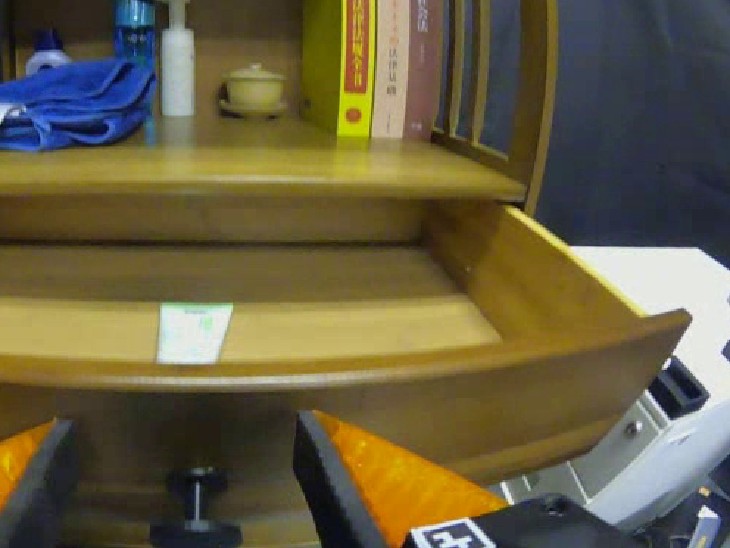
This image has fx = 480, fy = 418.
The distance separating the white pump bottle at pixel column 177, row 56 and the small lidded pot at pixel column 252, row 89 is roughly 112 mm.
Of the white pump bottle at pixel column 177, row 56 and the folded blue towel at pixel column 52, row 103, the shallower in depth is the folded blue towel.
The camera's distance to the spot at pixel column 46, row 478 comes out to 96 mm.
